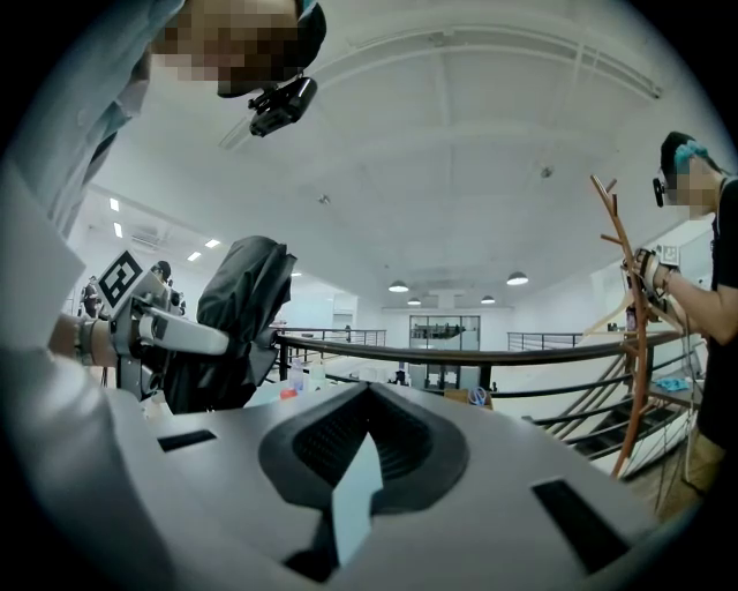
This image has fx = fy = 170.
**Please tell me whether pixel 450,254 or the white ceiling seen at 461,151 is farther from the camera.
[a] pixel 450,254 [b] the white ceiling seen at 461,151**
[a] pixel 450,254

